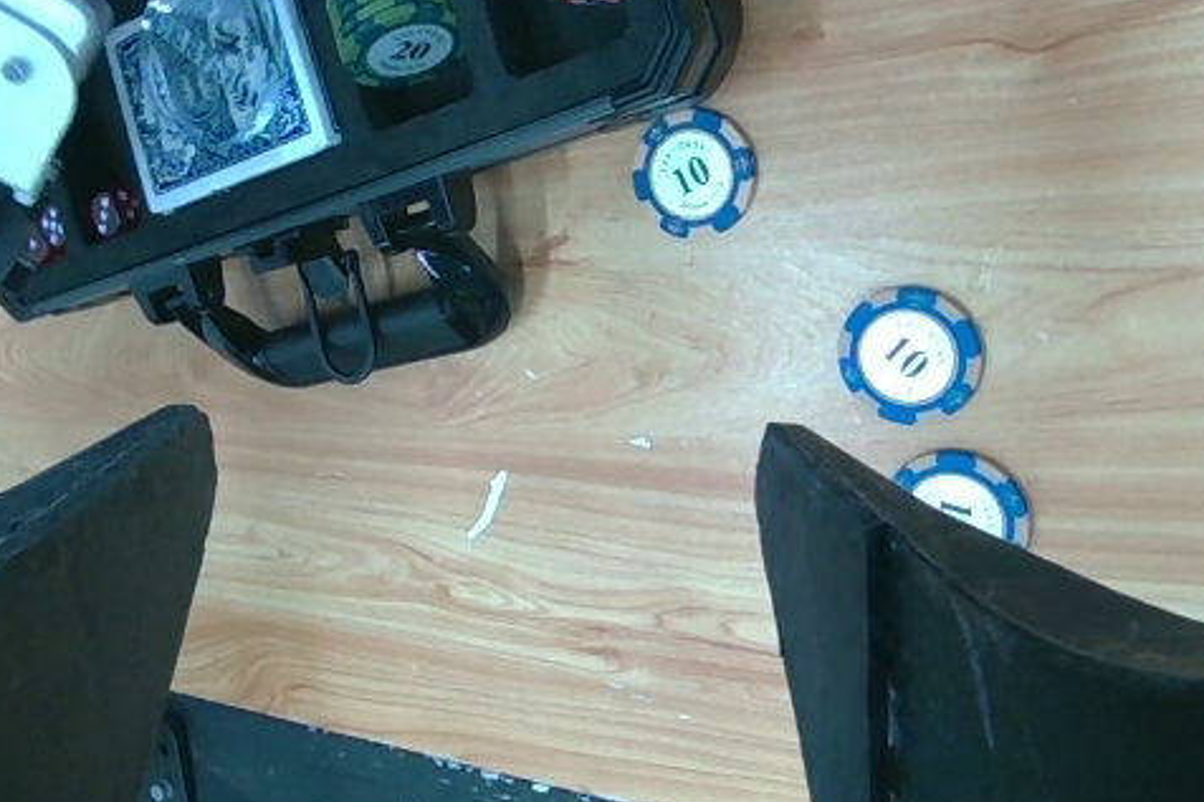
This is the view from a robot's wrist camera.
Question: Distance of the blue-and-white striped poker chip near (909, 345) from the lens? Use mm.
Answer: 308

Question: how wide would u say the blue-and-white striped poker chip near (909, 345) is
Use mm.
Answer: 38

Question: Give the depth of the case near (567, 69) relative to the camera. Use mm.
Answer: 295

